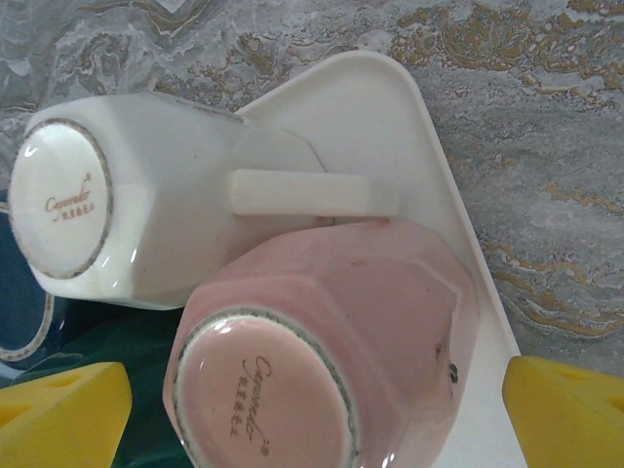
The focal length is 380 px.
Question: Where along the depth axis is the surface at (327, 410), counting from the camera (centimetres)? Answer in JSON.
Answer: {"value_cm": 7.5}

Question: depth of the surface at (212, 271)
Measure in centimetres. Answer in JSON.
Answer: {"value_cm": 12.4}

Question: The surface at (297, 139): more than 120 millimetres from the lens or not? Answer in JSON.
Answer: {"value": true}

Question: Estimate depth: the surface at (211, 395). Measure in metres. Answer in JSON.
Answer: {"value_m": 0.088}

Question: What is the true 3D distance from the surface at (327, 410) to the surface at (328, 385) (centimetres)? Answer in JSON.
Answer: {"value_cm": 0.6}

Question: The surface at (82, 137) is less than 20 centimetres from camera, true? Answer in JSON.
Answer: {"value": true}

